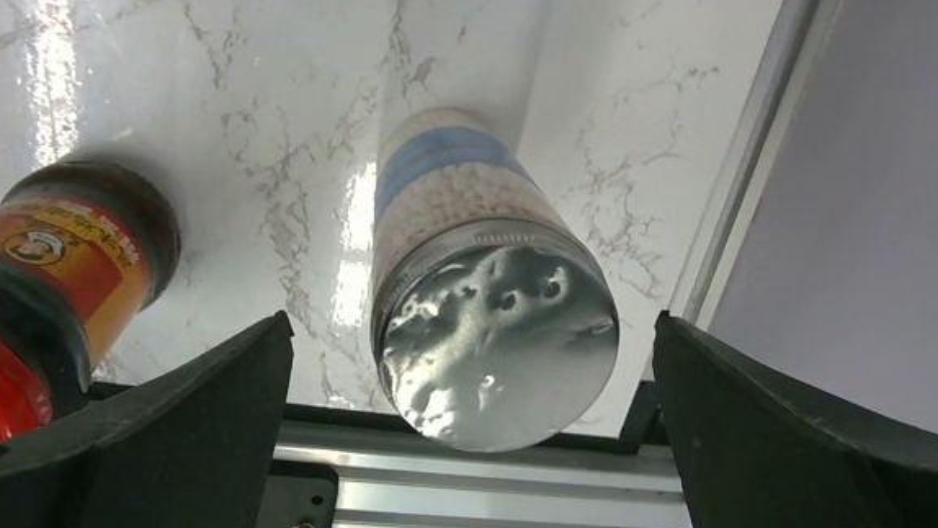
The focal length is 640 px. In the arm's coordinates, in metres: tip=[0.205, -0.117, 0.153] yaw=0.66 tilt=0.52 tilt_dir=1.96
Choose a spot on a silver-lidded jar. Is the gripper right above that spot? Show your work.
Silver-lidded jar: pixel (494, 327)
Going straight down, the gripper lands at: (470, 337)
Gap right in the picture ≈ 0.004 m
Gap up in the picture ≈ 0.006 m
Picture right, in the arm's axes = (cos(yaw), sin(yaw)) = (cos(0.66), sin(0.66)) = (0.790, 0.613)
Picture up, in the arm's axes = (-sin(yaw), cos(yaw)) = (-0.613, 0.790)
Move = gap right · picture right + gap up · picture up = 0.004 · (0.790, 0.613) + 0.006 · (-0.613, 0.790) = (-0.001, 0.007) m
New position = tip + move = (0.205, -0.117) + (-0.001, 0.007) = (0.204, -0.110) m
Distance to move = √((-0.001)² + 0.007²) = 0.007 m
Lined up (within 0.02 m)? 0.007 < 0.02, so yes
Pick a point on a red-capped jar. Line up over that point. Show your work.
Red-capped jar: pixel (77, 250)
Going straight down, the gripper lands at: (470, 337)
Gap right in the picture ≈ -0.116 m
Gap up in the picture ≈ 0.001 m
Picture right, in the arm's axes = (cos(yaw), sin(yaw)) = (cos(0.66), sin(0.66)) = (0.790, 0.613)
Picture up, in the arm's axes = (-sin(yaw), cos(yaw)) = (-0.613, 0.790)
Move = gap right · picture right + gap up · picture up = -0.116 · (0.790, 0.613) + 0.001 · (-0.613, 0.790) = (-0.092, -0.070) m
New position = tip + move = (0.205, -0.117) + (-0.092, -0.070) = (0.113, -0.187) m
Distance to move = √((-0.092)² + (-0.070)²) = 0.116 m
Already lined up (within 0.02 m)? 0.116 ≥ 0.02, so no
